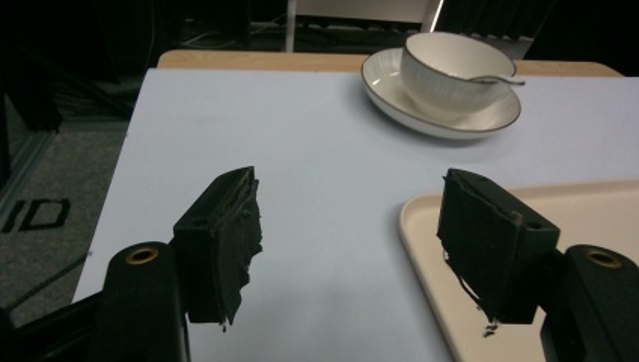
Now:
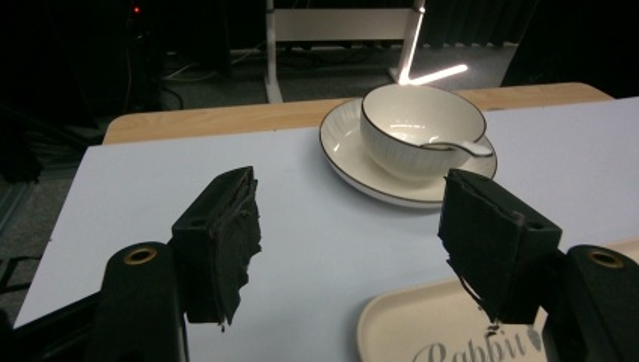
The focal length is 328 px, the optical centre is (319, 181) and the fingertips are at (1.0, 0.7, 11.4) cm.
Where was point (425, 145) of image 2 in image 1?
[464, 78]
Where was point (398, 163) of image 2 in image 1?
[435, 98]
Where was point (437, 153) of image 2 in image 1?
[475, 86]
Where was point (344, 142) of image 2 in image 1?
[383, 82]
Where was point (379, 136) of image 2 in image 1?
[420, 71]
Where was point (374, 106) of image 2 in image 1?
[416, 46]
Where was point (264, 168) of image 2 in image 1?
[308, 100]
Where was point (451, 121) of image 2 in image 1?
[484, 67]
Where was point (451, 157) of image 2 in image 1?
[486, 90]
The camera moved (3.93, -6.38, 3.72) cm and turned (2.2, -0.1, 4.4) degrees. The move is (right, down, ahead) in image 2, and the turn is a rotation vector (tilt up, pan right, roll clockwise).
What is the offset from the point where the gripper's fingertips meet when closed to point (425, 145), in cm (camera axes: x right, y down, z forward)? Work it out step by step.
Match in image 1: (464, 78)
Lens distortion: small
With the camera's turn undone = (464, 78) rotated by (-2.2, 0.1, -4.4) degrees = (455, 81)
Parallax in y = 81 - 145 = -64 px
Pixels from centre = 81 - 181 = -100 px
Depth = (focal length × move down - pixels from centre × move ahead) / parallax = (328 × (-6.38) - (-100) × 3.72) / (-64) = (-2092.64 - (-372)) / (-64) = -1720.64 / (-64) = 26.9 cm
Right of the camera = (x - centre x) × depth / focal length = (425 - 319) × 26.9 / 328 = 8.7 cm
Down from the camera = (y - centre y) × depth / focal length = (145 - 181) × 26.9 / 328 = -3.0 cm
Offset = (right, down, depth) - fingertips = (8.7, -3.0, 26.9) - (1.0, 0.7, 11.4) = (7.7, -3.7, 15.5) cm
Between the fingers? no
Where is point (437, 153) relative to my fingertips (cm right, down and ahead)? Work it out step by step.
Match in image 1: (475, 86)
Lens distortion: small
With the camera's turn undone = (475, 86) rotated by (-2.2, 0.1, -4.4) degrees = (467, 88)
Parallax in y = 88 - 153 = -65 px
Pixels from centre = 88 - 181 = -93 px
Depth = (focal length × move down - pixels from centre × move ahead) / parallax = (328 × (-6.38) - (-93) × 3.72) / (-65) = (-2092.64 - (-345.96)) / (-65) = -1746.68 / (-65) = 26.9 cm
Right of the camera = (x - centre x) × depth / focal length = (437 - 319) × 26.9 / 328 = 9.7 cm
Down from the camera = (y - centre y) × depth / focal length = (153 - 181) × 26.9 / 328 = -2.3 cm
Offset = (right, down, depth) - fingertips = (9.7, -2.3, 26.9) - (1.0, 0.7, 11.4) = (8.7, -3.0, 15.5) cm
Between the fingers? no
